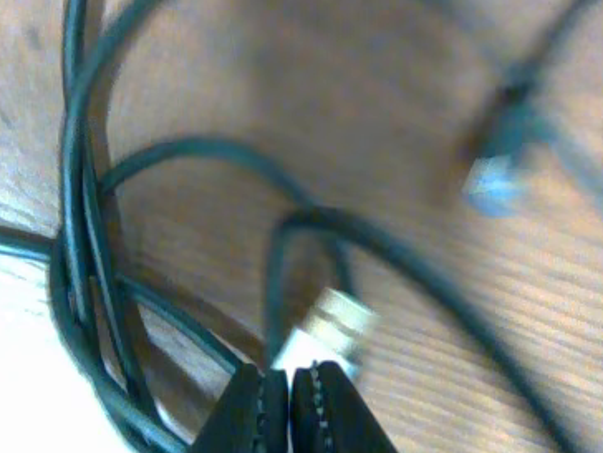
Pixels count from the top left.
**Question:** Tell which is farther away: the point at <292, 60> or the point at <537, 367>.
**Answer:** the point at <537, 367>

**Question:** How far off is the point at <343, 259> from the point at <342, 294> in cm?
**Answer:** 1.0 cm

**Question:** What's the distance from my viewpoint to the point at <593, 107> in cm?
**Answer:** 17.5 cm

